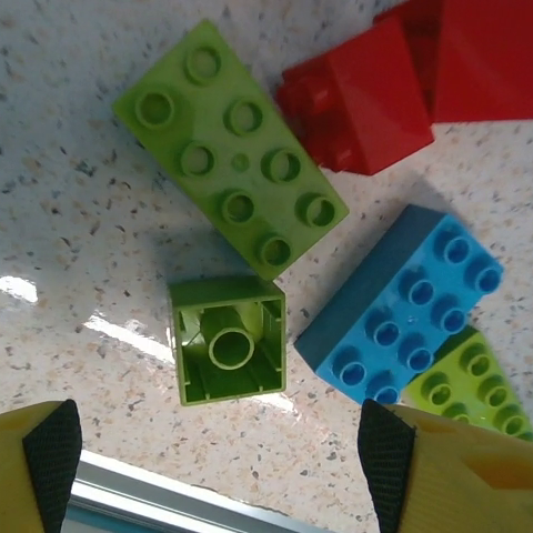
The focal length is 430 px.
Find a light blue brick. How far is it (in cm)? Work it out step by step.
Location: (410, 297)
Opposite edges: (336, 387), (466, 230)
Apparent size = sqrt((466 - 336)**2 + (387 - 230)**2) = 204 px
Physical size ~ 6.2 cm
Distance = focal length * physical size / apparent size = 430 * 6.2 / 204 = 13.1 cm
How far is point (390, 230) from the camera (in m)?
0.146
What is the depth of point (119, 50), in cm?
11.7
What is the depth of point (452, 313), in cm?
13.7
